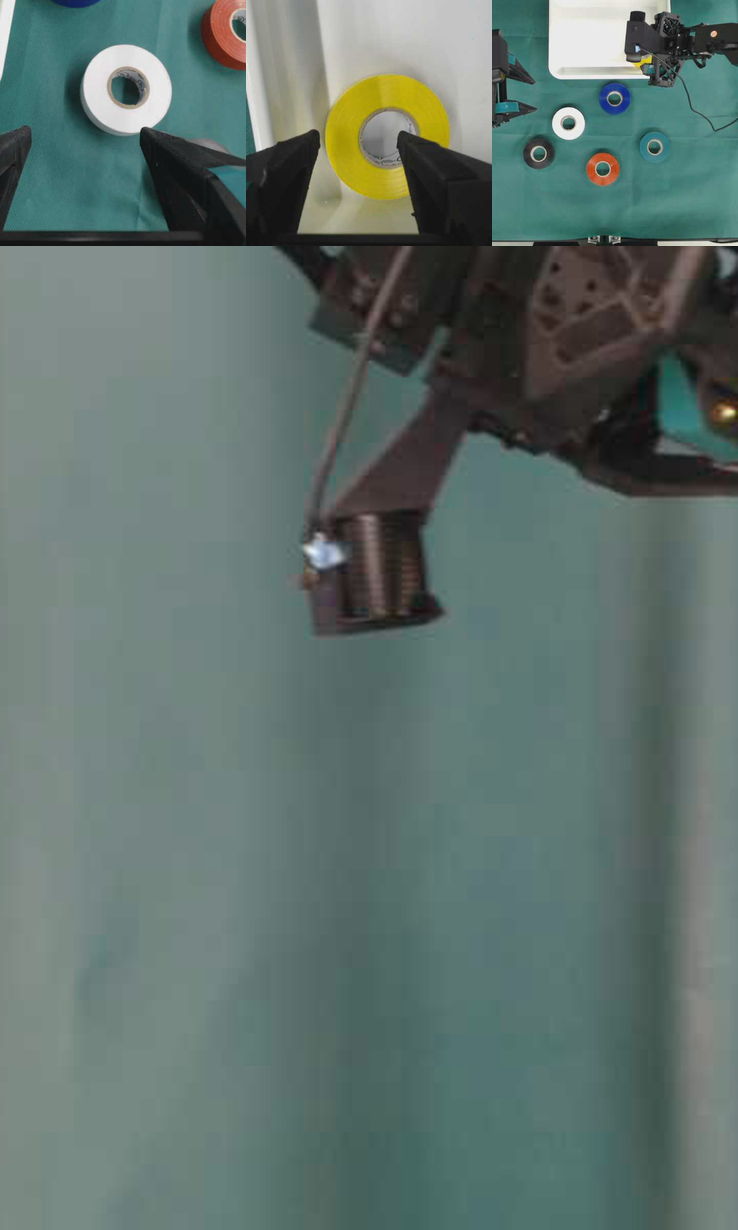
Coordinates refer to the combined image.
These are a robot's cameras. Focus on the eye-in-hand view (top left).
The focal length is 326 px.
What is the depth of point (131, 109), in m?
0.265
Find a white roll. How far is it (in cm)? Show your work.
Pixel: (97, 102)
Opposite edges: (83, 107), (166, 71)
Size in the image = √((166 - 83)² + (107 - 71)²) = 90 px
Actual size ≈ 7.7 cm
Distance from the camera = focal length × actual size / size in the image = 326 × 7.7 / 90 = 27.9 cm
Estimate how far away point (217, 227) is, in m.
0.087
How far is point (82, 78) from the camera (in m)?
0.275
